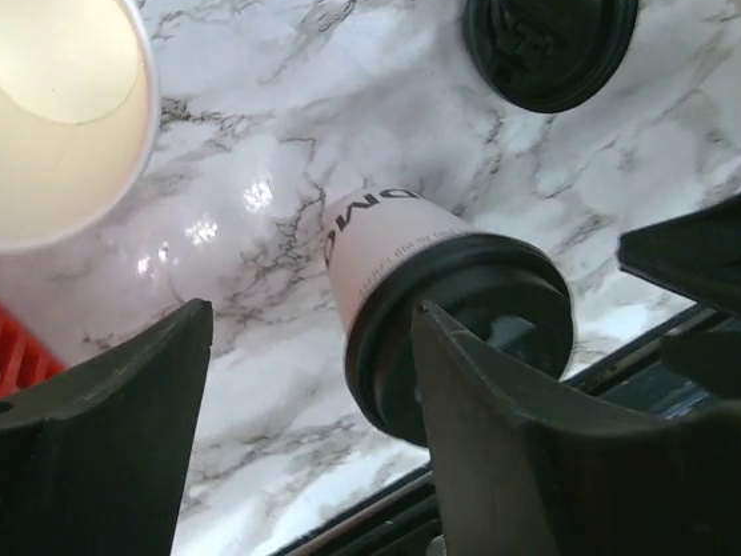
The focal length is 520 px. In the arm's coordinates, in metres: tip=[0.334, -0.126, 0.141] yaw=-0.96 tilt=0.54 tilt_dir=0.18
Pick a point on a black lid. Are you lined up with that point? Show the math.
Black lid: pixel (552, 3)
Where the gripper would land: (259, 186)
Offset right in the image ≈ 0.147 m
Offset up in the image ≈ 0.086 m
Image right, in the arm's axes = (cos(yaw), sin(yaw)) = (cos(-0.96), sin(-0.96)) = (0.574, -0.819)
Image up, in the arm's axes = (-sin(yaw), cos(yaw)) = (0.819, 0.574)
Move = offset right * image right + offset up * image up = 0.147 * (0.574, -0.819) + 0.086 * (0.819, 0.574) = (0.155, -0.071) m
Target = tip + move = (0.334, -0.126) + (0.155, -0.071) = (0.489, -0.197) m
Length of the move = sqrt(0.155^2 + (-0.071)^2) = 0.170 m
Lined up (within 0.02 m)? 0.170 >= 0.02, so no
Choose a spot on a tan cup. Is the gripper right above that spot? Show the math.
Tan cup: pixel (31, 106)
Where the gripper would land: (259, 186)
Offset right in the image ≈ -0.096 m
Offset up in the image ≈ 0.045 m
Image right, in the arm's axes = (cos(yaw), sin(yaw)) = (cos(-0.96), sin(-0.96)) = (0.574, -0.819)
Image up, in the arm's axes = (-sin(yaw), cos(yaw)) = (0.819, 0.574)
Move = offset right * image right + offset up * image up = -0.096 * (0.574, -0.819) + 0.045 * (0.819, 0.574) = (-0.018, 0.104) m
Target = tip + move = (0.334, -0.126) + (-0.018, 0.104) = (0.316, -0.022) m
Length of the move = sqrt((-0.018)^2 + 0.104^2) = 0.106 m
Lined up (within 0.02 m)? 0.106 >= 0.02, so no
